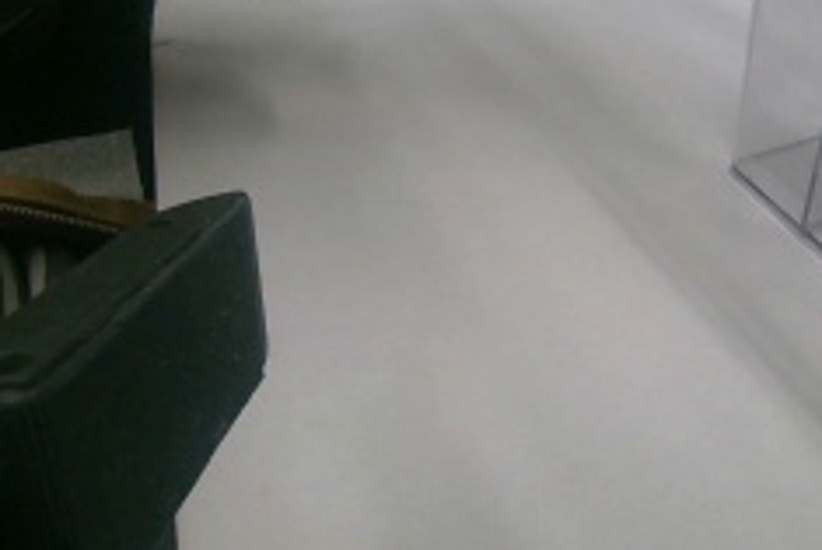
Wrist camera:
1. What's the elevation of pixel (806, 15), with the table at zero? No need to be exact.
Its height is 0.07 meters.
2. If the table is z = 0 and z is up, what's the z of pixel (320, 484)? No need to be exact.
Its height is 0.00 meters.
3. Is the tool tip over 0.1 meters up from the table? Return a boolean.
false
